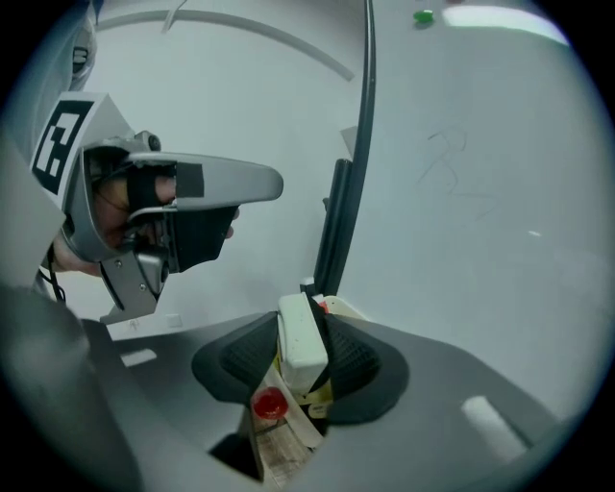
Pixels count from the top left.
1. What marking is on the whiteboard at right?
Faint handwritten scribbles
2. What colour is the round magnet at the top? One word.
Green
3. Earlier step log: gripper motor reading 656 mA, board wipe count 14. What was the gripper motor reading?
The gripper motor reading was 656 mA.
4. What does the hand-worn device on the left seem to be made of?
Metal and plastic
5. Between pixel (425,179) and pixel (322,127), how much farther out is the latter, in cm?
64.4
